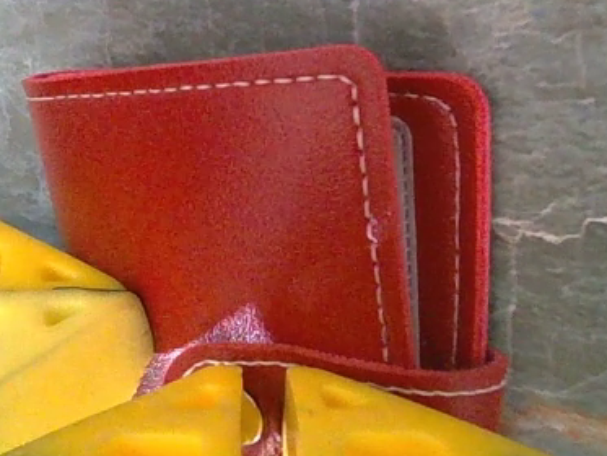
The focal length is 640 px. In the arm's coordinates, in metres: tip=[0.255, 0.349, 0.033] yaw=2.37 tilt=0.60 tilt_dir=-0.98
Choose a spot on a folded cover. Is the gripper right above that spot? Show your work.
Folded cover: pixel (218, 194)
Where the gripper would land: (275, 395)
Offset right in the picture ≈ -0.010 m
Offset up in the picture ≈ 0.029 m
Picture right, in the arm's axes = (cos(yaw), sin(yaw)) = (cos(2.37), sin(2.37)) = (-0.717, 0.697)
Picture up, in the arm's axes = (-sin(yaw), cos(yaw)) = (-0.697, -0.717)
Move = offset right × picture right + offset up × picture up = -0.010 × (-0.717, 0.697) + 0.029 × (-0.697, -0.717) = (-0.013, -0.028) m
Goal = tip + move = (0.255, 0.349) + (-0.013, -0.028) = (0.242, 0.321) m
Distance to move = √((-0.013)² + (-0.028)²) = 0.031 m
Lined up (within 0.02 m)? 0.031 ≥ 0.02, so no
